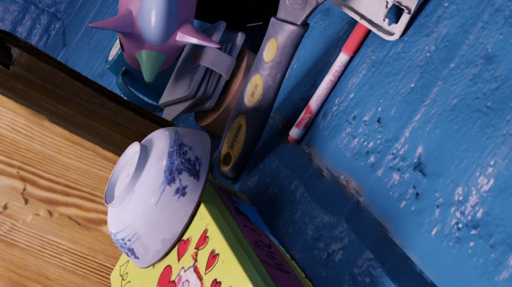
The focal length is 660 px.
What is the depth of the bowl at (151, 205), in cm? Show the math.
Opposite edges: (202, 131), (135, 265)
Actual span ≈ 11.4 cm
Span in pixels = sqrt((202 - 135)^2 + (265 - 131)^2) = 150 px
Distance = focal length * actual span / span in pixels = 660 * 11.4 / 150 = 50.2 cm
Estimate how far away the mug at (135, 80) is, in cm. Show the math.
Opposite edges: (105, 61), (166, 86)
Actual span ≈ 8.4 cm
Span in pixels = sqrt((166 - 105)^2 + (86 - 61)^2) = 66 px
Distance = focal length * actual span / span in pixels = 660 * 8.4 / 66 = 84.0 cm
